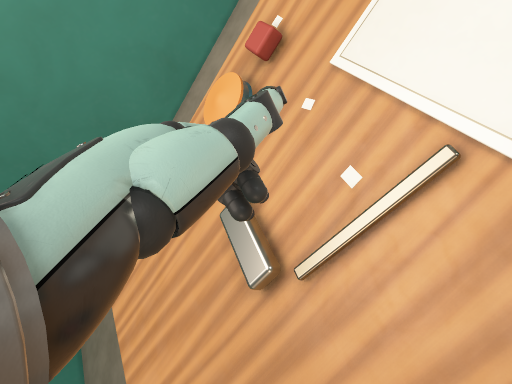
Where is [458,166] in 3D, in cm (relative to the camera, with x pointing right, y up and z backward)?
(19.1, 2.4, -30.8)

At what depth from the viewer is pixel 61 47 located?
1.86m

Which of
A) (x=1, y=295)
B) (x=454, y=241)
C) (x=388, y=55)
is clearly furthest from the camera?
(x=388, y=55)

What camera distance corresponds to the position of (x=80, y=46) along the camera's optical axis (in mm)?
1895

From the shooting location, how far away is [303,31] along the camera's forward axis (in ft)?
1.66

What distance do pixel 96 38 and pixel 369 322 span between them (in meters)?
2.15

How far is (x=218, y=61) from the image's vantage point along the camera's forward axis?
215.1 centimetres

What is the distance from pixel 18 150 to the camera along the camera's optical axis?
207.1 cm

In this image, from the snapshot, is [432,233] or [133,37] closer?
[432,233]

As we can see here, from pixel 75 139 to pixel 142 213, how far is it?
2.45 m

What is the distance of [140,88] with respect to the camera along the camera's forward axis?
7.185ft

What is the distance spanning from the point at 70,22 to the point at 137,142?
7.184 ft

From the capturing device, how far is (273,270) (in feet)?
1.36

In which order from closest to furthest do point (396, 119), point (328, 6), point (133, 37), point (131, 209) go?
point (131, 209) → point (396, 119) → point (328, 6) → point (133, 37)

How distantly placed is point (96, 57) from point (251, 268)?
2022 millimetres

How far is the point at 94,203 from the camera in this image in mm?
65

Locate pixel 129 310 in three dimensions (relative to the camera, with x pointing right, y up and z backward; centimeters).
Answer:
(-26.9, -25.2, -69.5)

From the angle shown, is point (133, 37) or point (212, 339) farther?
point (133, 37)

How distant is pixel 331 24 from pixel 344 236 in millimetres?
308

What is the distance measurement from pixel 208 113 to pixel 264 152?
0.15 meters

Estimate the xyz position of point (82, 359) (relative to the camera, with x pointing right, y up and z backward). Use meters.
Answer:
(-1.375, -1.327, -2.586)

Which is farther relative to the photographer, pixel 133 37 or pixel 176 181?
pixel 133 37

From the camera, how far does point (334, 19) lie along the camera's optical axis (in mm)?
466
